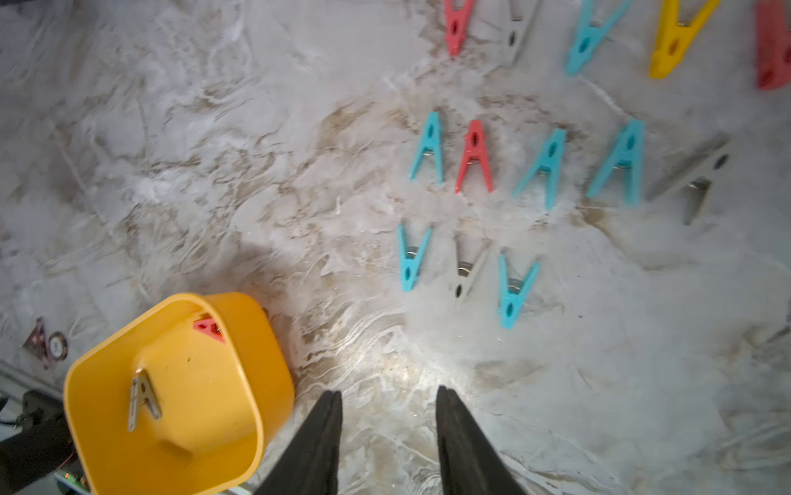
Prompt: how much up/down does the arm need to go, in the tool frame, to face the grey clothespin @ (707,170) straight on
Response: 4.7 cm up.

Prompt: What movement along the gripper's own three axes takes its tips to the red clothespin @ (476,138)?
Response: 6.8 cm right, 6.0 cm up and 17.8 cm forward from the fingertips.

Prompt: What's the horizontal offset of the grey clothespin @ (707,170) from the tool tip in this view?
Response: Just about 21.0 cm right.

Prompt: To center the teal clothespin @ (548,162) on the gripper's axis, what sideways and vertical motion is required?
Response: Aligning the claw with the teal clothespin @ (548,162) in the gripper's own frame takes 11.8 cm right and 4.7 cm up.

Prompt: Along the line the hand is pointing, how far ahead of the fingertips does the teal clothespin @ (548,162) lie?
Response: 15.2 cm from the fingertips.

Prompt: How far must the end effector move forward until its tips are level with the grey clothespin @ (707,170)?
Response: About 12.5 cm, forward only.

